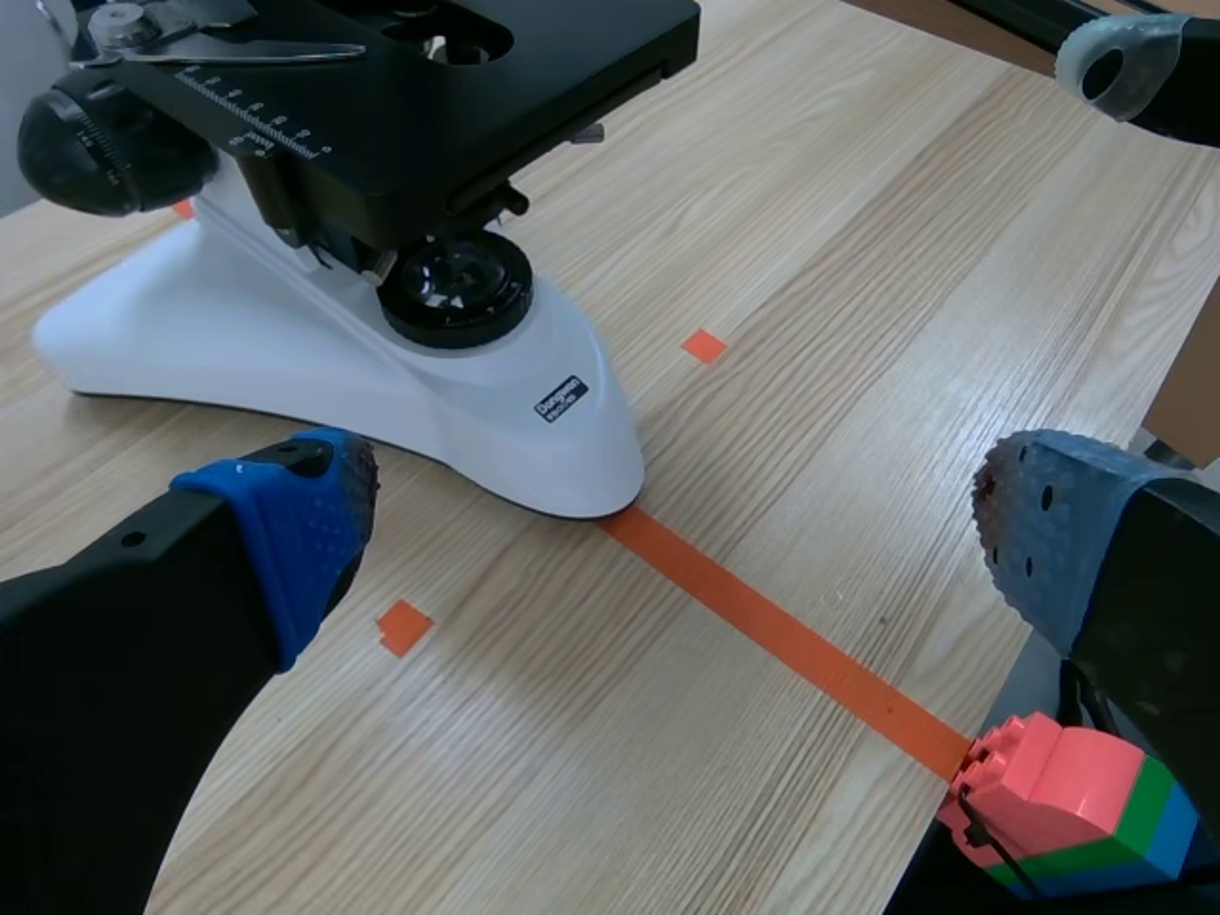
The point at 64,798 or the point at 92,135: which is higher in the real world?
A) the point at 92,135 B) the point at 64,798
B
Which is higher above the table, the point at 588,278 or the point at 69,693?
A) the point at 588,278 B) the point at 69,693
B
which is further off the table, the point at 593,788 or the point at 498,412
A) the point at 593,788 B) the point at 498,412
B
